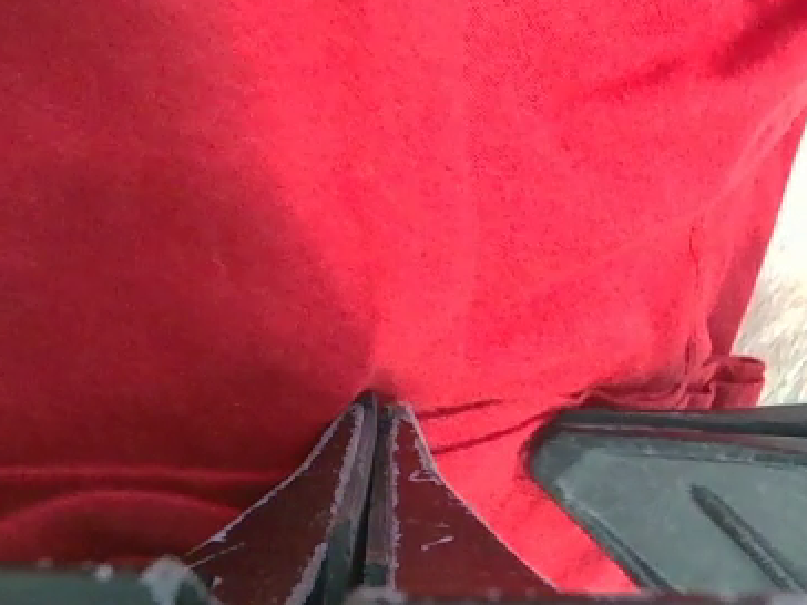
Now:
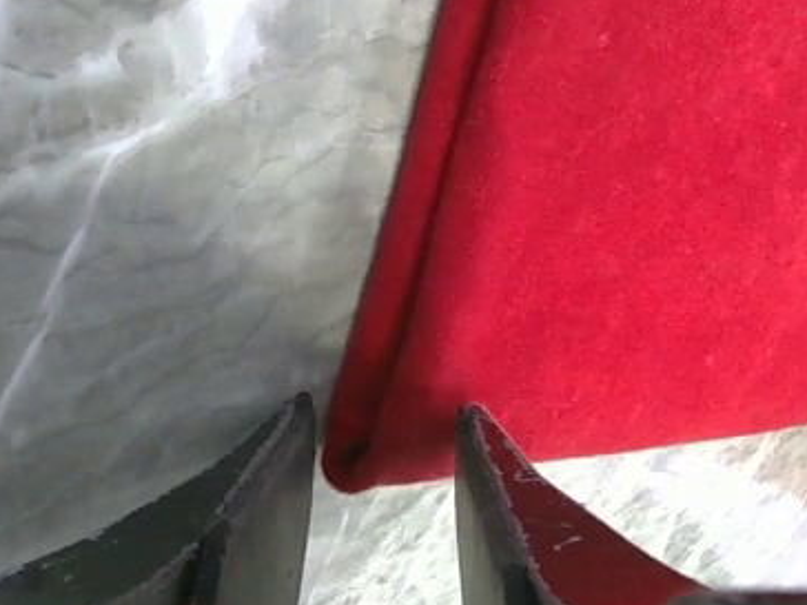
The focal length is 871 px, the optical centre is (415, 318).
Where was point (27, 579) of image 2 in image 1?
on the gripper
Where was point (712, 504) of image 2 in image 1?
out of view
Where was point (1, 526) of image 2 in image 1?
out of view
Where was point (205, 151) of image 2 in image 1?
out of view
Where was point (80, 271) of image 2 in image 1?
out of view
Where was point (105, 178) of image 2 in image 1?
out of view
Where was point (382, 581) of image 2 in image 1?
out of view
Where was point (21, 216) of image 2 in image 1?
out of view
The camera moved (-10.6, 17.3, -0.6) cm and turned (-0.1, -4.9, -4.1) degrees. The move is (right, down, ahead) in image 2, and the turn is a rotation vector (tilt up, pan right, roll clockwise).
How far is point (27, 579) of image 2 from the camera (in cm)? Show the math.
In image 1: it moves with the camera, so can't triangulate
Depth by eye: about 7.3 cm
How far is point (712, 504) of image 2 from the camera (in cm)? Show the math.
In image 1: out of view, so can't triangulate
Depth by eye: about 29.8 cm
